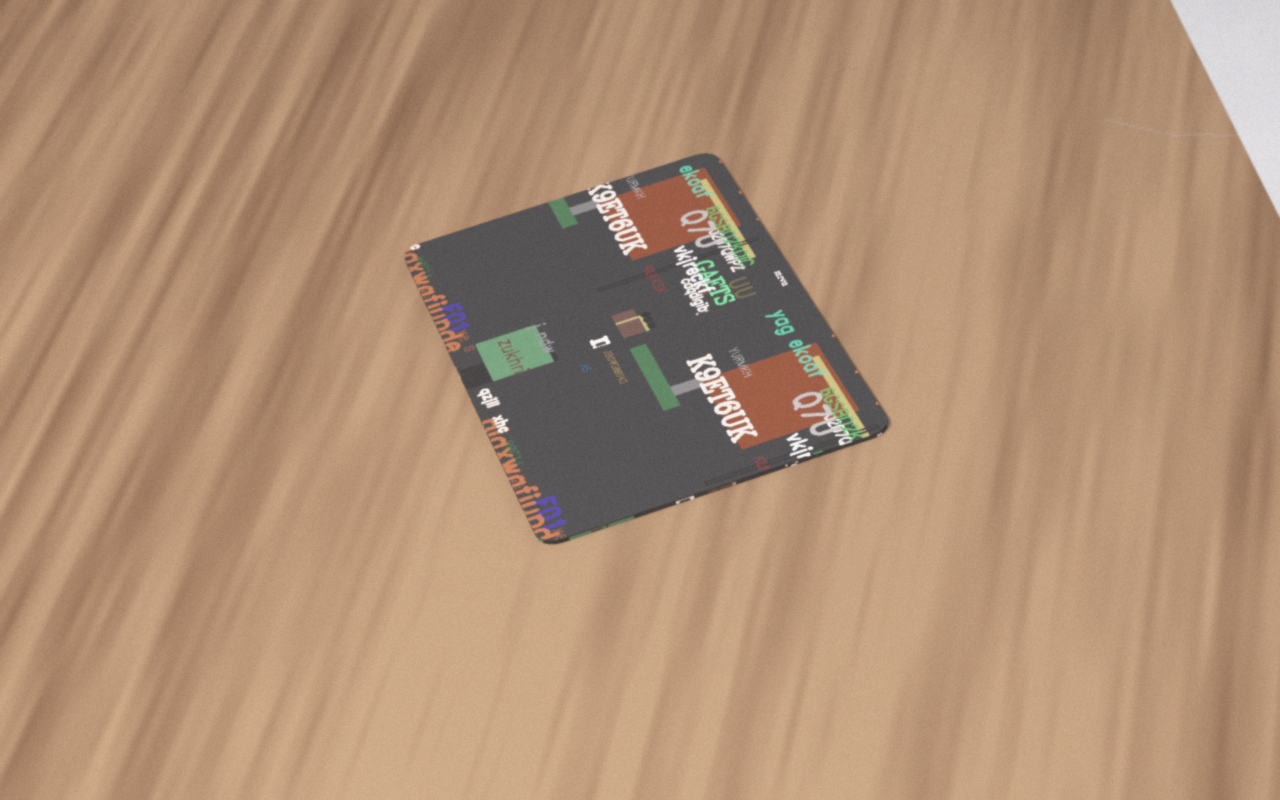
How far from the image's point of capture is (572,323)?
0.548 meters

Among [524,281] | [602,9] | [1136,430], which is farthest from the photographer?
[602,9]

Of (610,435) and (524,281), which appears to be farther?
(524,281)

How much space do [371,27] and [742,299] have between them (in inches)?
4.82

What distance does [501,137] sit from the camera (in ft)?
1.960

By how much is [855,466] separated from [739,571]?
2.6cm

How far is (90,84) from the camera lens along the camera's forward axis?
0.638m

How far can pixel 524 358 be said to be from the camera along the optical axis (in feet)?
1.780

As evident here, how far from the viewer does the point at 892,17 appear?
606mm

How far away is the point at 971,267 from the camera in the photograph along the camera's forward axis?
54.2 cm

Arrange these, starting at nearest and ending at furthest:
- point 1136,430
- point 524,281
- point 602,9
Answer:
1. point 1136,430
2. point 524,281
3. point 602,9

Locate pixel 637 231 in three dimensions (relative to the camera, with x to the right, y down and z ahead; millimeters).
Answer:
(0, -27, 565)

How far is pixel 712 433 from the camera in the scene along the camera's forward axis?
0.519m

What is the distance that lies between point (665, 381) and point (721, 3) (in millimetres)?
112

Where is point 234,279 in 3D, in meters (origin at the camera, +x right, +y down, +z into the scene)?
(-0.066, -0.020, 0.577)

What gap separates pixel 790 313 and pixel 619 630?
73 mm

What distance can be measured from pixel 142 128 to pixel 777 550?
17.9 cm

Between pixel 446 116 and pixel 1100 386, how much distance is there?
0.145m

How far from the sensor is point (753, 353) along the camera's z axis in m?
0.533

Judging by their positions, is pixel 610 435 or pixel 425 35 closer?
pixel 610 435

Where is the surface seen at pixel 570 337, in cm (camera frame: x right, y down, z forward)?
(-1.1, -1.0, 54.5)

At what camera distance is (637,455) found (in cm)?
51.8

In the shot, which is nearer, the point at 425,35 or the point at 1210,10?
the point at 1210,10
